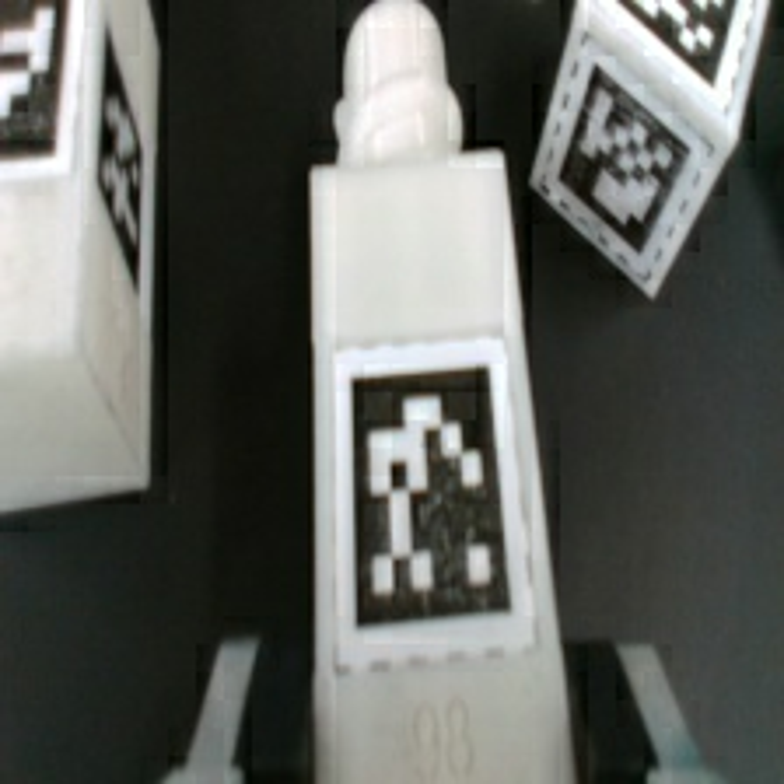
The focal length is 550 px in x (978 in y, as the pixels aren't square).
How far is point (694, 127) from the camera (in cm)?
10.6
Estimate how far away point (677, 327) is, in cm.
12.5
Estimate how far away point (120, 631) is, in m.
0.093
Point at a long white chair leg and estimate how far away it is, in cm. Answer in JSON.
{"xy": [421, 316], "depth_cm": 8.0}
